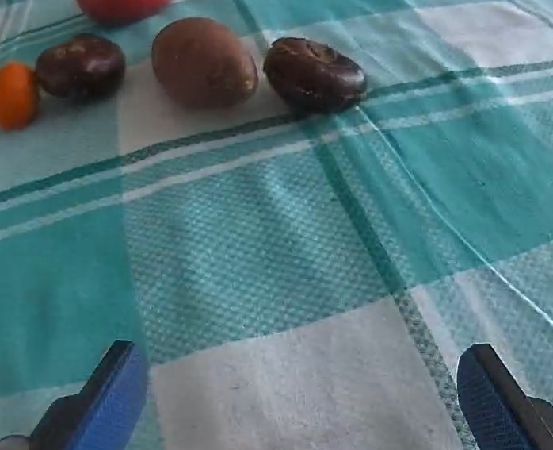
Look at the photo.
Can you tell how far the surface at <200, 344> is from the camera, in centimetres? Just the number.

14.3

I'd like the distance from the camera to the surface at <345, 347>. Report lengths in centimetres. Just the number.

13.9

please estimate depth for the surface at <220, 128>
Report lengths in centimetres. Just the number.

20.7

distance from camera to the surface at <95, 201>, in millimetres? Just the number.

187

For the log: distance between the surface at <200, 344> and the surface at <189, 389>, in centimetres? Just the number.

1.5

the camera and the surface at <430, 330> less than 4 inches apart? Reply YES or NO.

NO

